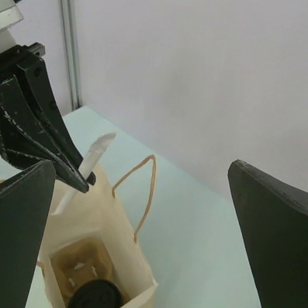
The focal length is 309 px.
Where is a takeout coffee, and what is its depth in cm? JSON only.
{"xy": [95, 300], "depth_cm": 45.6}
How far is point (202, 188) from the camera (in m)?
0.783
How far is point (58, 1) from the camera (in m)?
0.869
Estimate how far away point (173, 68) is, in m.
0.693
